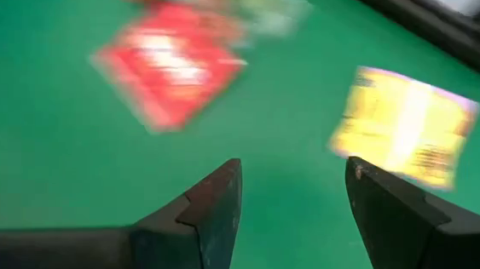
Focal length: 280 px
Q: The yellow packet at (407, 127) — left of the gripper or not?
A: No
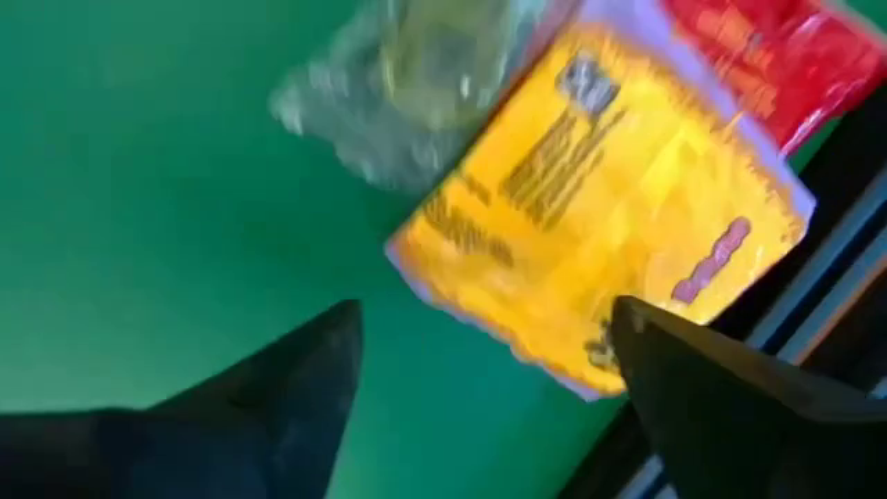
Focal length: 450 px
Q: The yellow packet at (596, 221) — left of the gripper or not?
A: No
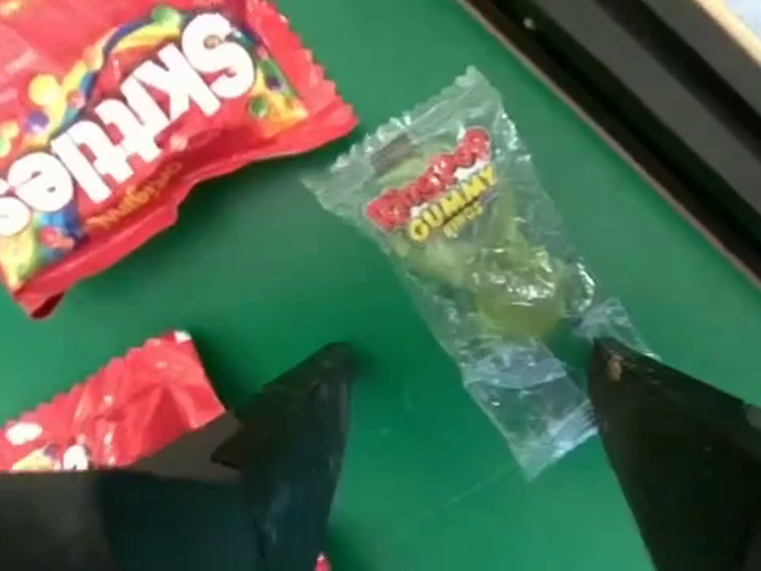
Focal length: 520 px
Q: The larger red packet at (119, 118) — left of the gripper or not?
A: Yes
